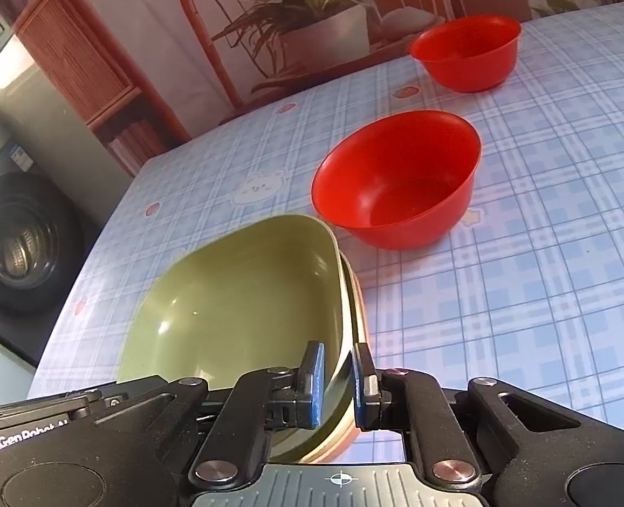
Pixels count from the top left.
Prompt: Say the depth of the spot at (243,330).
Response: The spot at (243,330) sits about 203 mm away.

Prompt: Say the depth of the spot at (601,346).
Response: Estimated at 161 mm.

Prompt: How far back from the spot at (204,340) is the washing machine located at (15,243) along the optical axis?
Response: It's 883 mm farther away.

Prompt: the depth at the spot at (89,375)?
Response: 347 mm from the camera.

Prompt: What is the direct line distance between the spot at (601,346) and the washing machine located at (15,243)?
Response: 1483 mm

Prompt: For the spot at (359,10) and the spot at (149,335), whose distance to the camera is larger?
Response: The spot at (359,10) is further away.

